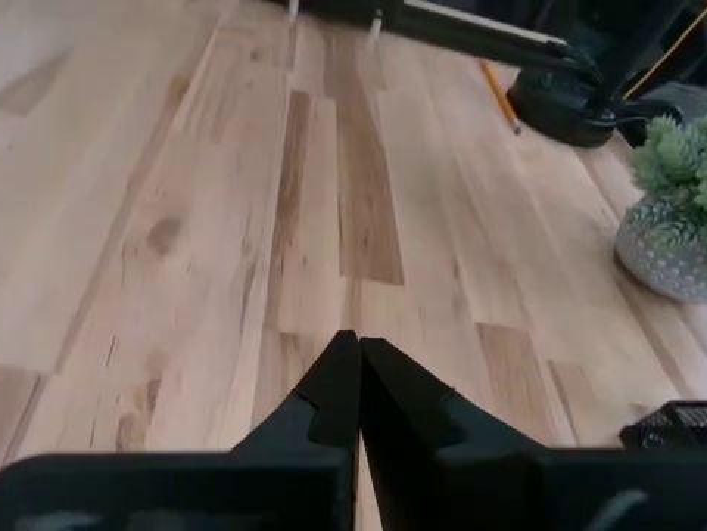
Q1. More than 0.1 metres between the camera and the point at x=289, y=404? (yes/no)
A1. no

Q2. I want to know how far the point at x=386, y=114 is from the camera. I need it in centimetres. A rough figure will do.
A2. It's 47 centimetres away.

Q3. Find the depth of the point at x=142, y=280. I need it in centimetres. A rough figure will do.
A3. Depth: 25 centimetres.

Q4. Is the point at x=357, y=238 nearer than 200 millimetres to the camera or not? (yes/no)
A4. no

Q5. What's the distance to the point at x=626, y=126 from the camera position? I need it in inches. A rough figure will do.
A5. 23 inches, roughly.

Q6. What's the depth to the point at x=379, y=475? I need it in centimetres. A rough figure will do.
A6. Roughly 9 centimetres from the viewpoint.

